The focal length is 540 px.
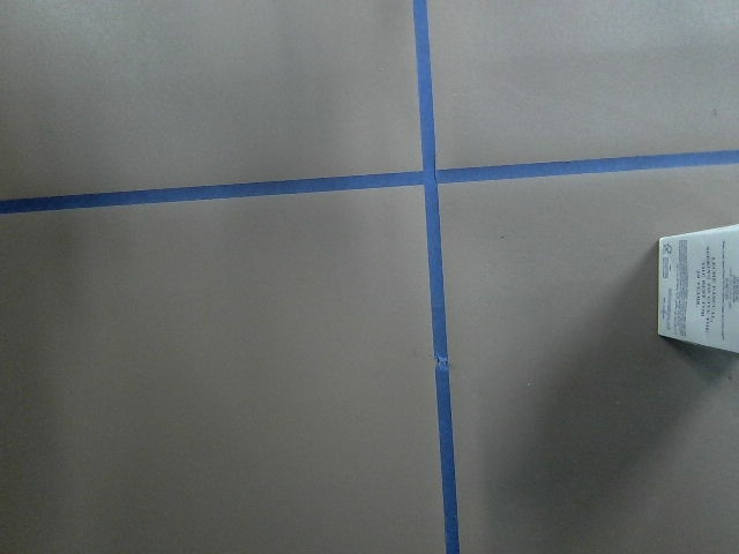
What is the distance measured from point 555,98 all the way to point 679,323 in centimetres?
17.6

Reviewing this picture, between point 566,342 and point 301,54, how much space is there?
28.0cm

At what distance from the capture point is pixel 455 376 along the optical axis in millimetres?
388

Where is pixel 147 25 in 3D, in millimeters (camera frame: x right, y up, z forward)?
(-160, 183, 385)

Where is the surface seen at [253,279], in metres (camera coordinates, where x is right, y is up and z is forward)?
(-0.084, 0.000, 0.389)

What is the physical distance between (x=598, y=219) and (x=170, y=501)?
0.37 metres

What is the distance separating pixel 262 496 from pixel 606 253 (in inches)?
12.01

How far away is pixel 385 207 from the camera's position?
385mm

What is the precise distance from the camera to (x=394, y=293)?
387 millimetres

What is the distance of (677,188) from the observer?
0.38 meters

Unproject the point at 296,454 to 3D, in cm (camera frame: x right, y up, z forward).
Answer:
(-5.4, -12.7, 39.2)

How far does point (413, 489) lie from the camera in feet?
1.28

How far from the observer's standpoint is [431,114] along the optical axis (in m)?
0.38

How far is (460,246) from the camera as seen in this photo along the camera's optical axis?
385mm

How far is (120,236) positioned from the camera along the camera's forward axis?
15.35 inches

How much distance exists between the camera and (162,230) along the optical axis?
1.277 ft

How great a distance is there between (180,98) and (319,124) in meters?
0.10
